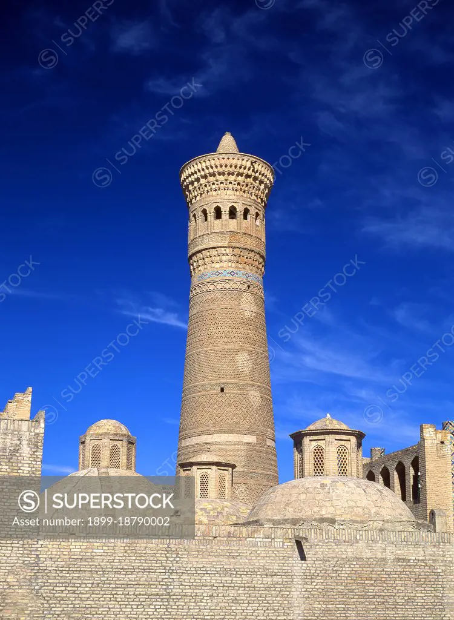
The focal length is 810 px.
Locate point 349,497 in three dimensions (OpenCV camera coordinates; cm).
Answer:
(299, 457, 1989)

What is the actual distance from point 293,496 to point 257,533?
2.89 metres

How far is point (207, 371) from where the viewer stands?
1197 inches

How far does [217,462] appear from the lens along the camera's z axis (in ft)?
91.2

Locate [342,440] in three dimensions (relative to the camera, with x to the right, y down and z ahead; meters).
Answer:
(3.94, 4.43, 27.67)

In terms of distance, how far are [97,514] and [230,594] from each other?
3.48 meters

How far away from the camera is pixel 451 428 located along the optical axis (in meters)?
24.9

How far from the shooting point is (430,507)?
2438 cm

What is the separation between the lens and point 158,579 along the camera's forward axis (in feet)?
54.6

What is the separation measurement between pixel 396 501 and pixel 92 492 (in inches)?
384

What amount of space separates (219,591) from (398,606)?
13.6ft

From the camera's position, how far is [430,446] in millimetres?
24703

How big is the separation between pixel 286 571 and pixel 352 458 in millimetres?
10658

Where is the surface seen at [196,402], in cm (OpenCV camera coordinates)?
(-114, 346, 3030)

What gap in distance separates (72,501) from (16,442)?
11.2ft

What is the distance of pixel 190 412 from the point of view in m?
30.4

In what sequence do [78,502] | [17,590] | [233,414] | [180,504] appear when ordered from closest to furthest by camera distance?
1. [17,590]
2. [78,502]
3. [180,504]
4. [233,414]

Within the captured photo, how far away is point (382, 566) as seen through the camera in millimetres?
18062

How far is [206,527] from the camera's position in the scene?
17.2 metres

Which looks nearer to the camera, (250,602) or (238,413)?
(250,602)

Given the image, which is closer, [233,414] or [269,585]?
[269,585]

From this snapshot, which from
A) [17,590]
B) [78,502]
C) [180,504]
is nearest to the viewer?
[17,590]
